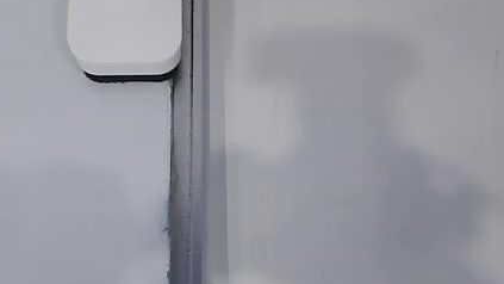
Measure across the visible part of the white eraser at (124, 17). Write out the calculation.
Real span ≈ 6.1 cm
Edges: (68, 17), (181, 17)
Apparent span = 181 − 68 = 113 px
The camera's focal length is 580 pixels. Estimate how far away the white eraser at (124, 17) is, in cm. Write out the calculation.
Distance = focal length × real span / apparent span = 580 × 6.1 / 113 = 31.3 cm
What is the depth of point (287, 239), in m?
0.312
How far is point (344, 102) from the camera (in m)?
0.348
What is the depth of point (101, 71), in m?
0.318
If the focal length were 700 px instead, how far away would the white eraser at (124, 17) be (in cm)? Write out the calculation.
Distance = focal length × real span / apparent span = 700 × 6.1 / 113 = 37.8 cm
